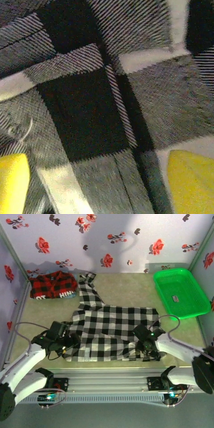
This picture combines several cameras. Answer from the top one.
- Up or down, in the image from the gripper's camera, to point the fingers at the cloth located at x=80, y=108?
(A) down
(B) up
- (B) up
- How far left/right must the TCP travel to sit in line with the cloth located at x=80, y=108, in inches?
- 0.3 inches left
